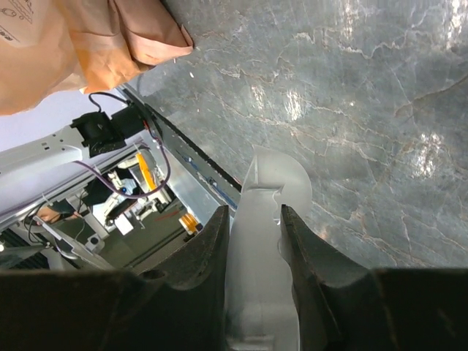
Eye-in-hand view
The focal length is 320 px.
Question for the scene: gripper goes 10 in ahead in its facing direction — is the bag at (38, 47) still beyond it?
No
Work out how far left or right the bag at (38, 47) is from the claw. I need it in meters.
Left 0.165 m
